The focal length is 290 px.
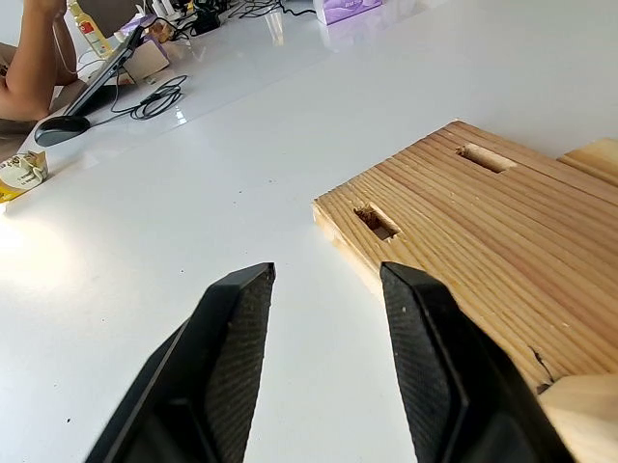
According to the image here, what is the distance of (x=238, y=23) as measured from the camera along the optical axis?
882 mm

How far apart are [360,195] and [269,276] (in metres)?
0.14

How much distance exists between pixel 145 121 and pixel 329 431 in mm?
597

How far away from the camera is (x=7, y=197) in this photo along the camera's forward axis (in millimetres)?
445

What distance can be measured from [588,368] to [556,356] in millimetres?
11

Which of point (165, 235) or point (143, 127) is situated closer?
point (165, 235)

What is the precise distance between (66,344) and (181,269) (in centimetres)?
10.0

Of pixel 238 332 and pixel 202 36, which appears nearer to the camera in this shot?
pixel 238 332

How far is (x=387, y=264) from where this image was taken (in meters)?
0.09

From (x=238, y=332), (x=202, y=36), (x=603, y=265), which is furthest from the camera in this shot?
(x=202, y=36)

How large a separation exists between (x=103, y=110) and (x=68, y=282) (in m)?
0.54

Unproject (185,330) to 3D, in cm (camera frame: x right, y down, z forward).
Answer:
(-2.8, 1.7, 6.3)

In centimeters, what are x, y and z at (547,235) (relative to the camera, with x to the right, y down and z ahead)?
(12.0, -0.7, 15.3)

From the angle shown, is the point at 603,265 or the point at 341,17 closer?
the point at 603,265

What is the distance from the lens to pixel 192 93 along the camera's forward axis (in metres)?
0.56

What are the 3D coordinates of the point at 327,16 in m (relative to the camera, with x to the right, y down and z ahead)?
(0.020, -0.476, 0.598)

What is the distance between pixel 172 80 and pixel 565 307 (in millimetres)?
789

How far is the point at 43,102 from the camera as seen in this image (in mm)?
677

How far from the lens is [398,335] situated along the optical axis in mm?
81

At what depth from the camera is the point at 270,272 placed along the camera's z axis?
9.6 centimetres

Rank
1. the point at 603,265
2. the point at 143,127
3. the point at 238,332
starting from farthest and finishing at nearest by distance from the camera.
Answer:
the point at 143,127 → the point at 603,265 → the point at 238,332

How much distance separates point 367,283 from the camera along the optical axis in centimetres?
18.8

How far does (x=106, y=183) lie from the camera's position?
1.328 ft
